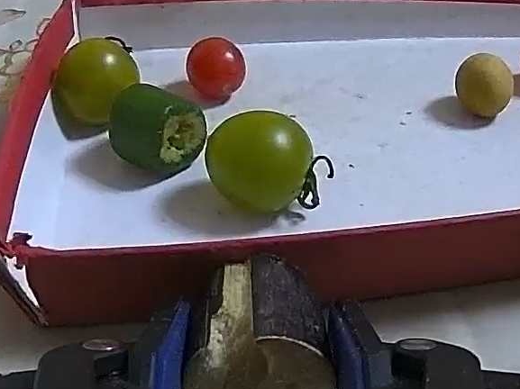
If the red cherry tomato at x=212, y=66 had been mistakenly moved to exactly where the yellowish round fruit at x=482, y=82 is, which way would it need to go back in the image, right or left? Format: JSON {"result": "left"}
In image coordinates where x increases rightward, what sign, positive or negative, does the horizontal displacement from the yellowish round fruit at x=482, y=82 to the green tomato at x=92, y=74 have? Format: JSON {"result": "negative"}
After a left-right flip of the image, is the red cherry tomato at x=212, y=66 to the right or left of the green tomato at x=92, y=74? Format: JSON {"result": "left"}
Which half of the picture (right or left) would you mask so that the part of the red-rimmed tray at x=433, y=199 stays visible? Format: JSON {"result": "left"}
